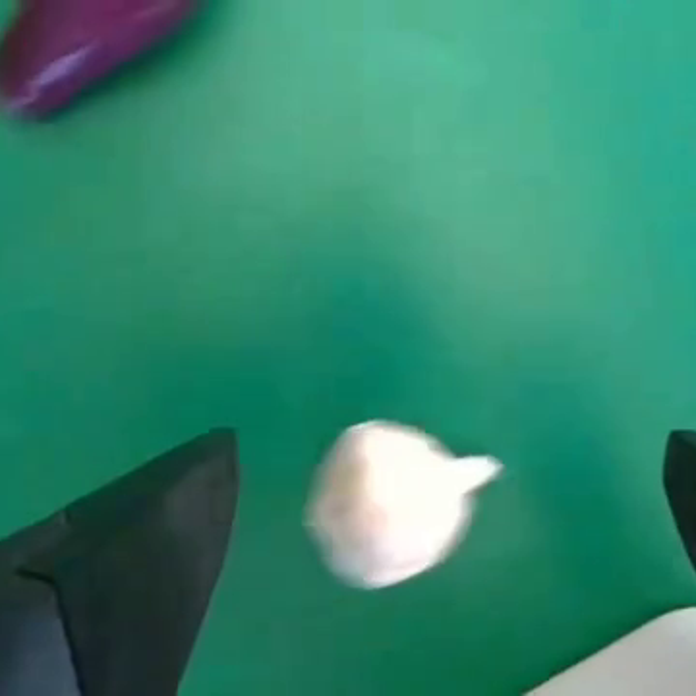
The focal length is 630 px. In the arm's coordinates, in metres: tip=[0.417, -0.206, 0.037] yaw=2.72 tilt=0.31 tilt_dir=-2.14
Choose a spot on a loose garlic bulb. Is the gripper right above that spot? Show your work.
Loose garlic bulb: pixel (387, 503)
Spot straight below the gripper: (437, 422)
Offset right in the image ≈ -0.011 m
Offset up in the image ≈ -0.012 m
Image right, in the arm's axes = (cos(yaw), sin(yaw)) = (cos(2.72), sin(2.72)) = (-0.912, 0.409)
Image up, in the arm's axes = (-sin(yaw), cos(yaw)) = (-0.409, -0.912)
Move = offset right × image right + offset up × image up = -0.011 × (-0.912, 0.409) + (-0.012) × (-0.409, -0.912) = (0.015, 0.006) m
Goal = tip + move = (0.417, -0.206) + (0.015, 0.006) = (0.432, -0.200) m
Length of the move = √(0.015² + 0.006²) = 0.016 m
Lined up (within 0.02 m)? 0.016 < 0.02, so yes
